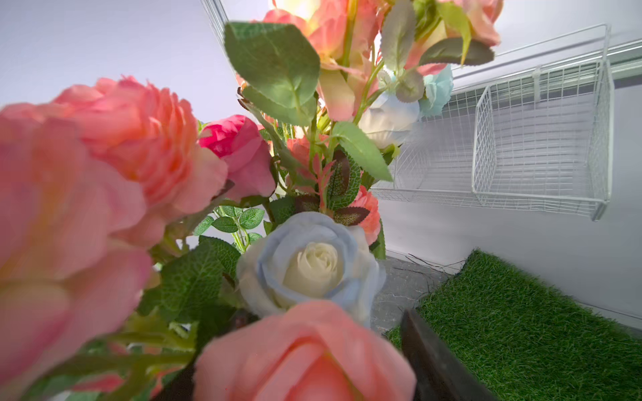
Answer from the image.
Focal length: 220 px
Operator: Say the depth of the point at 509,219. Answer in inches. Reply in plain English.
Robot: Its depth is about 17.3 inches.
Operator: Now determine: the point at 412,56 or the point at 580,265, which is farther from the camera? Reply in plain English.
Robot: My answer is the point at 580,265.
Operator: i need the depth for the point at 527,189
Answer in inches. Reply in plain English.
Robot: I'd estimate 15.7 inches.
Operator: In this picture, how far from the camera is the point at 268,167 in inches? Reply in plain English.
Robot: Its depth is about 5.6 inches.
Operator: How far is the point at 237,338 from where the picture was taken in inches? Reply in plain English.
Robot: Close to 2.6 inches.
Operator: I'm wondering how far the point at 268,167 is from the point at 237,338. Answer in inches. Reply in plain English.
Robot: 3.7 inches
